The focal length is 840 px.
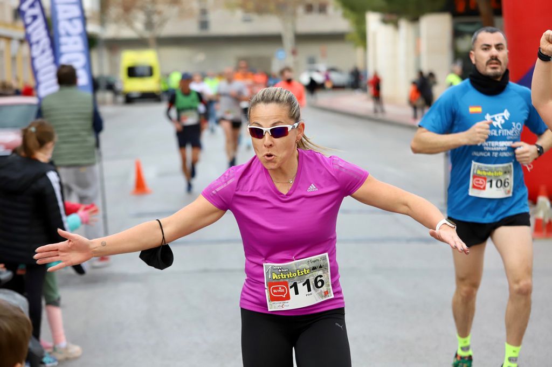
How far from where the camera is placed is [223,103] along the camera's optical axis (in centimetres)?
1582

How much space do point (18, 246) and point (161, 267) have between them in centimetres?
224

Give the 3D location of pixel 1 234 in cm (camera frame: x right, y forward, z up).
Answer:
(-180, 554, -34)

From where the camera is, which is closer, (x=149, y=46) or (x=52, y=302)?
(x=52, y=302)

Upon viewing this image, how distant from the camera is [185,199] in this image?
41.9ft

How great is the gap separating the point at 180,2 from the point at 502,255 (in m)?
65.1

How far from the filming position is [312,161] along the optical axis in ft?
12.0

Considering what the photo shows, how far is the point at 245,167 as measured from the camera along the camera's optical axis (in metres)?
3.62

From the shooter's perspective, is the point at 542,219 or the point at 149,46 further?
the point at 149,46

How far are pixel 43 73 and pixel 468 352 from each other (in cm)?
672

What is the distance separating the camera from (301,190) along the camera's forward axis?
3539 mm

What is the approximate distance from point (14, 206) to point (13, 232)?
169 mm

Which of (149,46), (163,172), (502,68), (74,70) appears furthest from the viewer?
(149,46)

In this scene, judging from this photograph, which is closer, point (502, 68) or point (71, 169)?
point (502, 68)

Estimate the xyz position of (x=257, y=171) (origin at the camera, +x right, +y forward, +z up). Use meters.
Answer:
(-0.08, 3.61, 0.05)

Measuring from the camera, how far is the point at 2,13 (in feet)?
128

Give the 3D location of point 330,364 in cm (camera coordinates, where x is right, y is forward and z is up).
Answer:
(22, 338, -72)

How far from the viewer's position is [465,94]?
5.11 meters

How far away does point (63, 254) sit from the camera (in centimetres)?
346

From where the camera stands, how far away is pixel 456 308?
205 inches

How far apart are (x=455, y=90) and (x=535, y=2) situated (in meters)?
5.88

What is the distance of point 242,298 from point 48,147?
2602 millimetres

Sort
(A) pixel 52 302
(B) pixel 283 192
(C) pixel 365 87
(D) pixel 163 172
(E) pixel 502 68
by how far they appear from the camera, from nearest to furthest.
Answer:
(B) pixel 283 192, (E) pixel 502 68, (A) pixel 52 302, (D) pixel 163 172, (C) pixel 365 87
